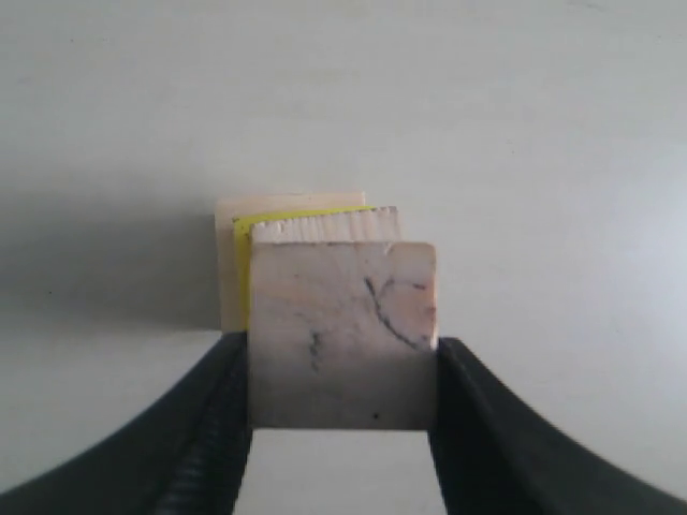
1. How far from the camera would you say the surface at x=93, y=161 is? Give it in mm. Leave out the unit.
336
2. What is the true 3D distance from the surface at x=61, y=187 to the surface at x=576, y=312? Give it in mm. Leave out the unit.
368
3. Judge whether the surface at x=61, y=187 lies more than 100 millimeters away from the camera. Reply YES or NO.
YES
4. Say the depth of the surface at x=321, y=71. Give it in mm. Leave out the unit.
370
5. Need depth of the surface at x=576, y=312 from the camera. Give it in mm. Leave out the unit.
400
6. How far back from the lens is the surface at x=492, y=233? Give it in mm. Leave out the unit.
389
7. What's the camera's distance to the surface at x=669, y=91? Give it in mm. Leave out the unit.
427
